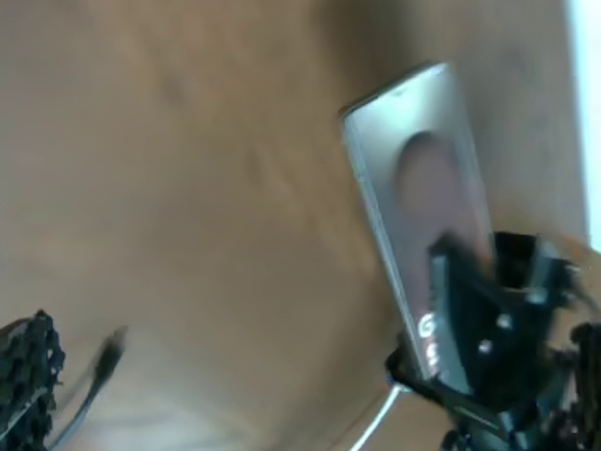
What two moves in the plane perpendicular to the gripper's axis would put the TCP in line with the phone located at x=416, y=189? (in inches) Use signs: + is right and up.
[1.8, -2.4]
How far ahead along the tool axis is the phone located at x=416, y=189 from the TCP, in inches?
6.7
